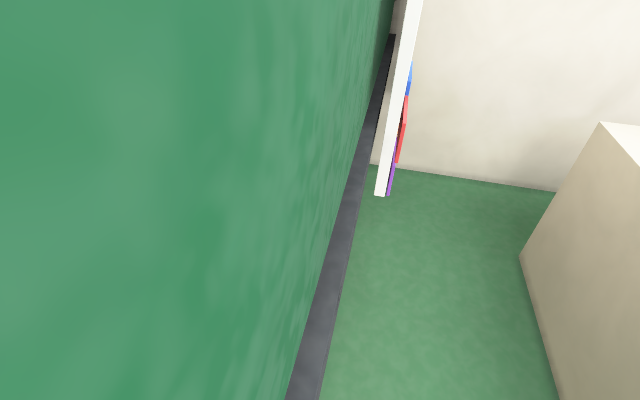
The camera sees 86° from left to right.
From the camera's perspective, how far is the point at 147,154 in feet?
0.315

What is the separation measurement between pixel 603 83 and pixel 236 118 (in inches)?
88.83

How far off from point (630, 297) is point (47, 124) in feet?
4.437

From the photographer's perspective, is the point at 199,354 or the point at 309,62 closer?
the point at 199,354

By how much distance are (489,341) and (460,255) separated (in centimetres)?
45.8

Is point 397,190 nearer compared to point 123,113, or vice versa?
point 123,113

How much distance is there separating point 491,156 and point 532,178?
304 mm

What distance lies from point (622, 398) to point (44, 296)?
1367 mm

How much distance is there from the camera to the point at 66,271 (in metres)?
0.076

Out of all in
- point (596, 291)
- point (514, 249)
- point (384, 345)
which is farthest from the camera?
point (514, 249)

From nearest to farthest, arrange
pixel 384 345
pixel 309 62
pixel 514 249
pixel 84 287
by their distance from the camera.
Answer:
pixel 84 287, pixel 309 62, pixel 384 345, pixel 514 249

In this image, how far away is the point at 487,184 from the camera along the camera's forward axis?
222.6 centimetres

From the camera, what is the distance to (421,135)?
215.1 centimetres

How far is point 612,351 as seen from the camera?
102.2 centimetres

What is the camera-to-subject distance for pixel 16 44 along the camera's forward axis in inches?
2.30

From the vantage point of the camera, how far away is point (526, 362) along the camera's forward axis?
1.329m

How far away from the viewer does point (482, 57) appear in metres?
1.807

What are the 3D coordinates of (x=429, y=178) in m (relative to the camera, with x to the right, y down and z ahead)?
(0.716, -0.141, 2.255)

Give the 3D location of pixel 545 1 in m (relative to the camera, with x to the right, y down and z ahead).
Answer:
(1.050, -0.924, 1.606)

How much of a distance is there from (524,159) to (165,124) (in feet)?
7.831

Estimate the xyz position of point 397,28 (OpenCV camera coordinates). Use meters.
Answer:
(0.407, -0.901, 1.813)

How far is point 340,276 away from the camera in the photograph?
0.583 metres

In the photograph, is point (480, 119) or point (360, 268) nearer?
point (360, 268)
